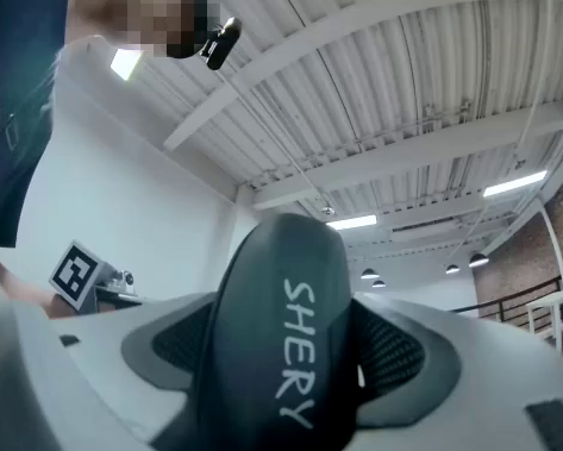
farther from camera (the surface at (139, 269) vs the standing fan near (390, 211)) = not in frame
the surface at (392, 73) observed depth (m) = 1.1
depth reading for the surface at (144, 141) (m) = 1.8
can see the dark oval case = yes
